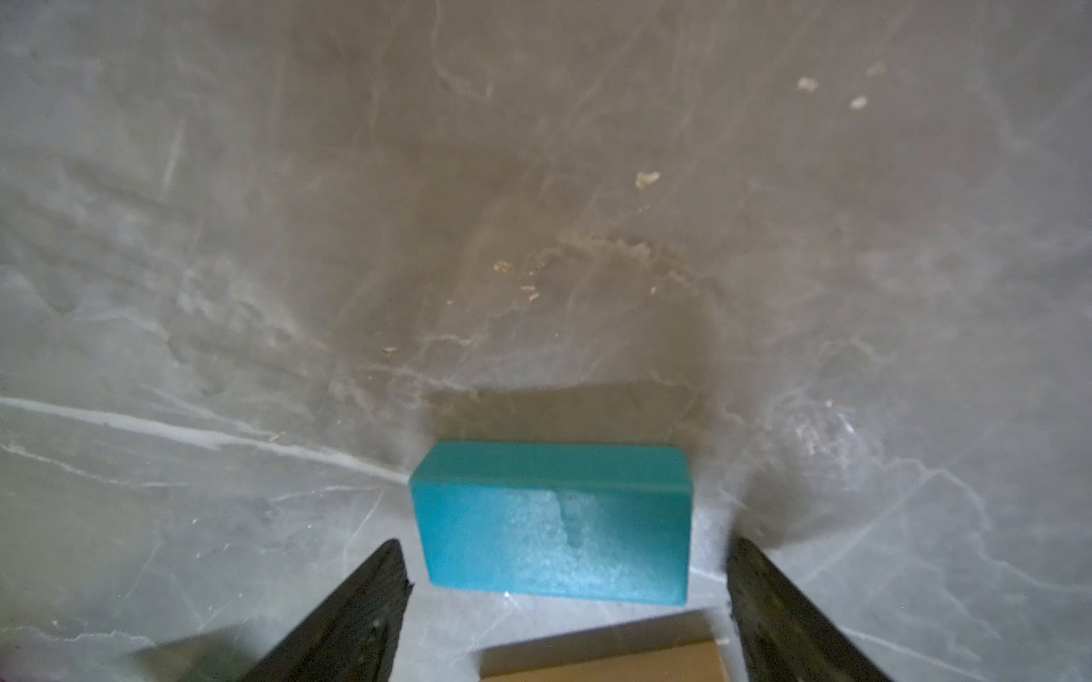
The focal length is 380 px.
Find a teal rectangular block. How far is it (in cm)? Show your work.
Position in the image: (536, 519)
Edge pixels: (415, 511), (690, 527)
Span in the image = √((690 - 415)² + (527 - 511)²) = 275 px
Physical span ≈ 5.7 cm
Distance from the camera = focal length × physical span / span in the image = 380 × 5.7 / 275 = 7.9 cm
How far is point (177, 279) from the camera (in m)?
0.093
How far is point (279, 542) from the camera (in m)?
0.115
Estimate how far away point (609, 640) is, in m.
0.108
